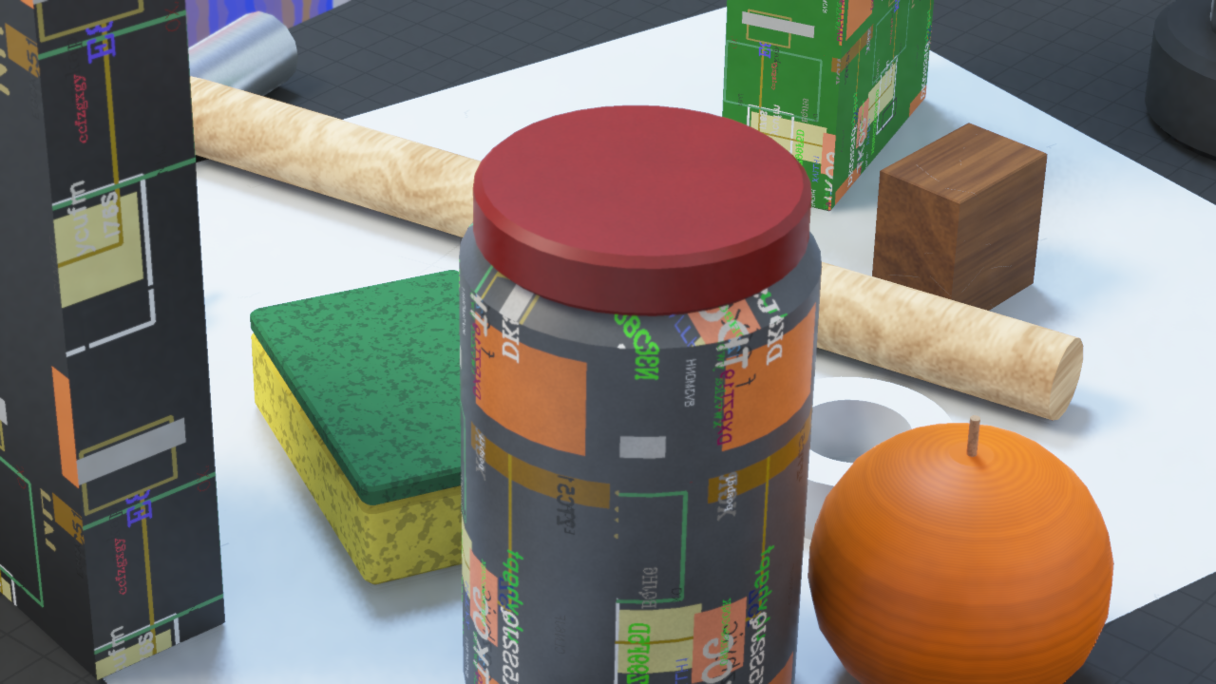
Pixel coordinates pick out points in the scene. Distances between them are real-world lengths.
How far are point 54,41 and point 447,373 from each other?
0.619 feet

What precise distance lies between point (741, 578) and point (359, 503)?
126 millimetres

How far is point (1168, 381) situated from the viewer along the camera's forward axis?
84.1cm

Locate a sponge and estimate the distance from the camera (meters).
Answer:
(371, 415), 0.758 meters

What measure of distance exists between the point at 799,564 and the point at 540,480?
0.251 ft

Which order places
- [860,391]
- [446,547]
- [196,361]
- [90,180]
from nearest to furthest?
[90,180]
[196,361]
[446,547]
[860,391]

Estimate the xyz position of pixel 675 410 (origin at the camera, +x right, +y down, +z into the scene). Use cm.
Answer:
(1.5, 1.5, 62.2)

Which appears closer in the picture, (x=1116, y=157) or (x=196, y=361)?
(x=196, y=361)

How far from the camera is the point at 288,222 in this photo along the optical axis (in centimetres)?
91.4

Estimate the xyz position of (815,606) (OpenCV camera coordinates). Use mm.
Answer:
(51, 64, 693)

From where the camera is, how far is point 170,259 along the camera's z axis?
0.669 m

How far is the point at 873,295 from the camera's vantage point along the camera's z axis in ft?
2.729

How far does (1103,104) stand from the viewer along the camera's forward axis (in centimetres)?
99.8

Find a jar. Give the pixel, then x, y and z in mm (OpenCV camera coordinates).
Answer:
(636, 401), at (6, 13, 620)

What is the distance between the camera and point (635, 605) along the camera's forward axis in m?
0.649

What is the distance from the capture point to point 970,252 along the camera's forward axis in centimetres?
85.1

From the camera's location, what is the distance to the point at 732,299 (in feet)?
2.024

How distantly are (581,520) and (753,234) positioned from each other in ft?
0.252

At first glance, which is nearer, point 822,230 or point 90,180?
point 90,180
